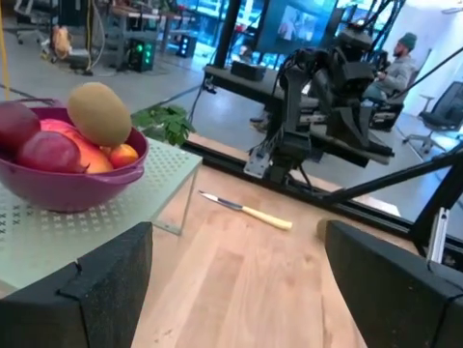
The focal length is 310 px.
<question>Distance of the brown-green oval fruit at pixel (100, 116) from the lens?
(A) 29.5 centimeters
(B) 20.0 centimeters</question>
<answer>(A)</answer>
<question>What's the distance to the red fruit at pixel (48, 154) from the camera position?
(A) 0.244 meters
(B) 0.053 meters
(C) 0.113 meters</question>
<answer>(A)</answer>
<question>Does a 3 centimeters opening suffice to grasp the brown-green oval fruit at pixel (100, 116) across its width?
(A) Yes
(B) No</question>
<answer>(B)</answer>
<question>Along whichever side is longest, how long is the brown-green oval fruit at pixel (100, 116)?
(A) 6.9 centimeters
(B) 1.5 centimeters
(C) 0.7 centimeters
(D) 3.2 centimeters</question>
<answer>(A)</answer>
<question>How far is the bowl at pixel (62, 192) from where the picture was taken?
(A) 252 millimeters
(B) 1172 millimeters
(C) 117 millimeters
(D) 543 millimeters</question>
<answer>(A)</answer>
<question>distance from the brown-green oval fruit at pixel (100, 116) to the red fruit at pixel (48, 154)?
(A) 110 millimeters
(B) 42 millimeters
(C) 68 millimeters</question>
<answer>(C)</answer>
